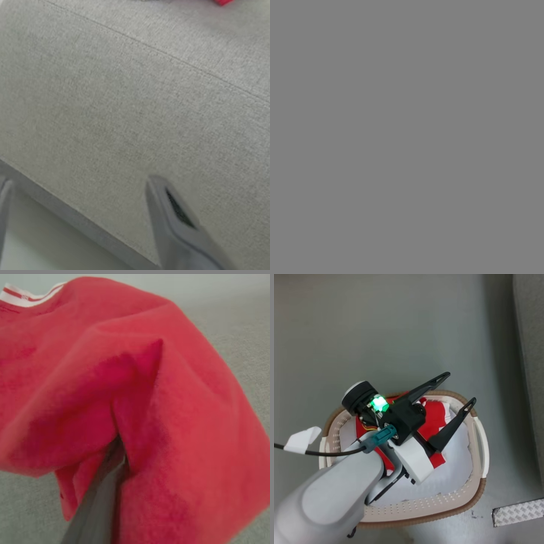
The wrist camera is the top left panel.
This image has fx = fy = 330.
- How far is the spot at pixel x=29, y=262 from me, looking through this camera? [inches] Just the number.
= 17.3
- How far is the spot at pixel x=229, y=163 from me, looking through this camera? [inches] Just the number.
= 12.2
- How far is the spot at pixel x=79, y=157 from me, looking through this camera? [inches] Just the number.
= 14.5
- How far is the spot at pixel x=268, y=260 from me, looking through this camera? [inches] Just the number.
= 12.7
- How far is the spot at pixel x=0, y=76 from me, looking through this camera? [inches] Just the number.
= 14.8
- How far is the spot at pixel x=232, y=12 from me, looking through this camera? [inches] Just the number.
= 14.8
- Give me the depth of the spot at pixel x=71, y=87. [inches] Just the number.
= 13.4
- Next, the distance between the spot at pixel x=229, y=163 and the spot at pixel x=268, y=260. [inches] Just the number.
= 4.0
